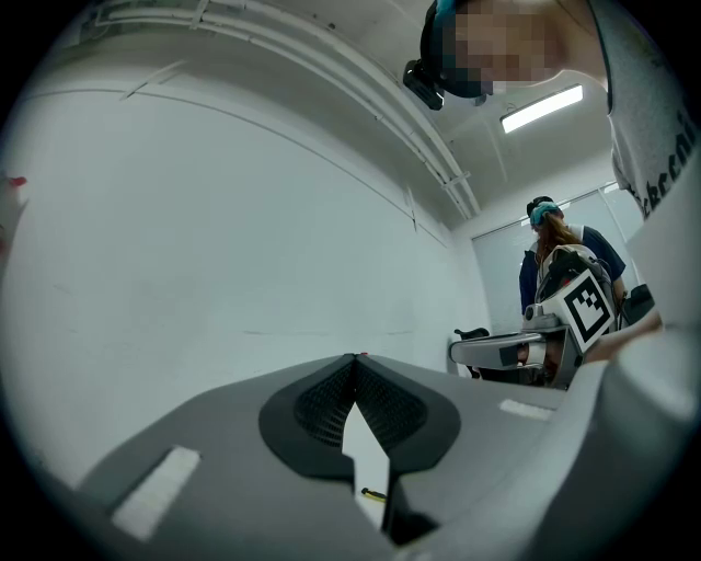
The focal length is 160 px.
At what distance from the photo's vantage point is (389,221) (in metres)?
1.181

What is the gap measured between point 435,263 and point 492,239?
1.215 meters

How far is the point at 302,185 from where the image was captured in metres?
0.761

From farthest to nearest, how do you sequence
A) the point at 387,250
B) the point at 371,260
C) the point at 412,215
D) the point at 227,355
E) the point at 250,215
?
the point at 412,215
the point at 387,250
the point at 371,260
the point at 250,215
the point at 227,355

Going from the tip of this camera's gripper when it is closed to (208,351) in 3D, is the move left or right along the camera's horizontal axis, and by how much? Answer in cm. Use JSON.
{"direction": "left", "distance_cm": 43.9}

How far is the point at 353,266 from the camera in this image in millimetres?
843

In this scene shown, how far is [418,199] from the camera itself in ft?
5.850

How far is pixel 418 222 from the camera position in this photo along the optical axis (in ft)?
5.104

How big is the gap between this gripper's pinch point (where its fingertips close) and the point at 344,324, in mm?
635

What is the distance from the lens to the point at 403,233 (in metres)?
1.278

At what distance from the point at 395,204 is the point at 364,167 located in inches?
16.32

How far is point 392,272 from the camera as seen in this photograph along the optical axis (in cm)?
104.6

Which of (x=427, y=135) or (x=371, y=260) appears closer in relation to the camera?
(x=371, y=260)

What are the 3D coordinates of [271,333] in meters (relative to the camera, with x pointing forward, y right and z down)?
(0.526, -0.277, 0.191)

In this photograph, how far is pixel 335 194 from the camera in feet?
2.936

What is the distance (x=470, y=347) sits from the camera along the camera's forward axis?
153mm

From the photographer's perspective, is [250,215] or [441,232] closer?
[250,215]

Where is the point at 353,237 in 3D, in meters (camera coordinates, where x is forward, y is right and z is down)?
(0.897, 0.012, -0.230)

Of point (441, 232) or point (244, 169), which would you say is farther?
point (441, 232)

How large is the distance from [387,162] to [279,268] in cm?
167.4

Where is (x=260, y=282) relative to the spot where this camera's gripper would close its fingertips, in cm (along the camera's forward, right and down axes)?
(43.4, -33.1, -4.1)

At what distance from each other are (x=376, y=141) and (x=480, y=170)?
193.0 centimetres

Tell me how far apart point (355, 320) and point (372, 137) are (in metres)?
2.017

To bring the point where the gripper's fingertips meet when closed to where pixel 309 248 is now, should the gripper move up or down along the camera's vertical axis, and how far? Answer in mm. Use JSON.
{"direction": "up", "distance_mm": 188}

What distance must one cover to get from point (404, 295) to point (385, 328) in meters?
0.305

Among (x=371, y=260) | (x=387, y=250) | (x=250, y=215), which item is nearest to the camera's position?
(x=250, y=215)

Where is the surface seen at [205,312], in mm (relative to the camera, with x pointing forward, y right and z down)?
(408, -449, 106)
